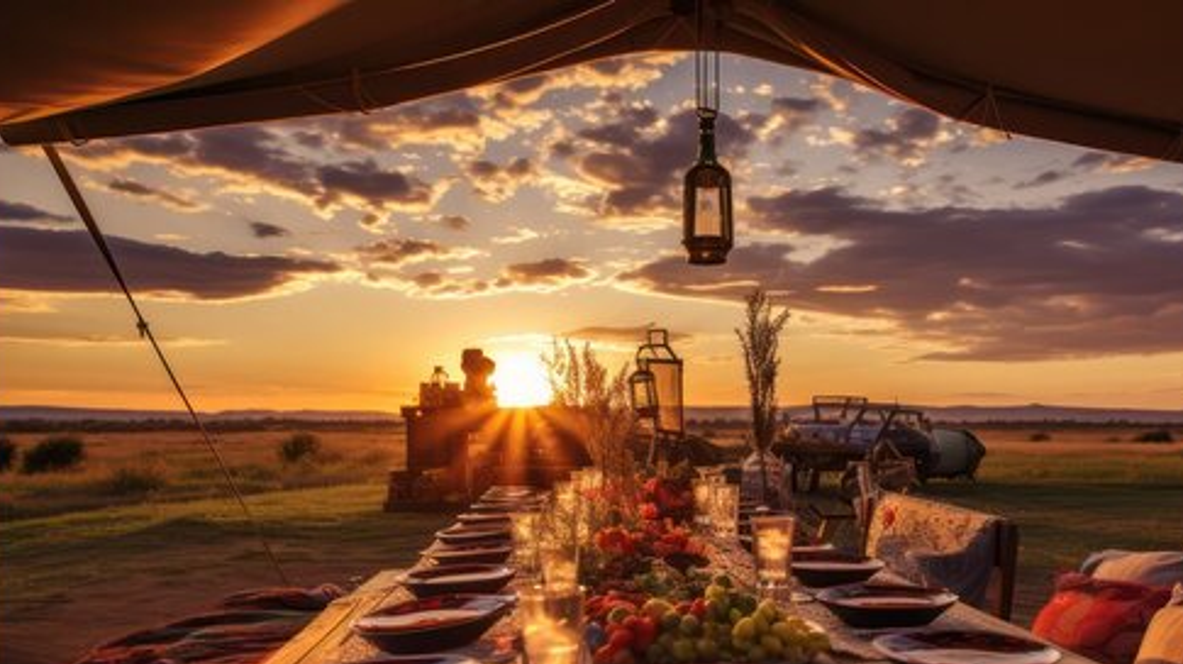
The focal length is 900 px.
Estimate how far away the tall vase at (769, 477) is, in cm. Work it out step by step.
Opposite edges: (765, 451), (765, 509)
Physical size ≈ 24.5 cm
Apparent size = 509 - 451 = 58 px
Distance = focal length × physical size / apparent size = 900 × 24.5 / 58 = 380.2 cm
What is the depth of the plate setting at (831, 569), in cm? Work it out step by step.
Opposite edges: (790, 572), (882, 565)
Physical size ≈ 24.6 cm
Apparent size = √((882 - 790)² + (572 - 565)²) = 92 px
Distance = focal length × physical size / apparent size = 900 × 24.6 / 92 = 240.7 cm
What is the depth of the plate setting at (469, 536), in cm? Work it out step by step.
Opposite edges: (436, 538), (512, 533)
Physical size ≈ 28.7 cm
Apparent size = √((512 - 436)² + (538 - 533)²) = 76 px
Distance = focal length × physical size / apparent size = 900 × 28.7 / 76 = 339.9 cm
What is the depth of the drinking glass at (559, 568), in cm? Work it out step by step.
Opposite edges: (559, 547), (559, 594)
Physical size ≈ 10.8 cm
Apparent size = 594 - 547 = 47 px
Distance = focal length × physical size / apparent size = 900 × 10.8 / 47 = 206.8 cm
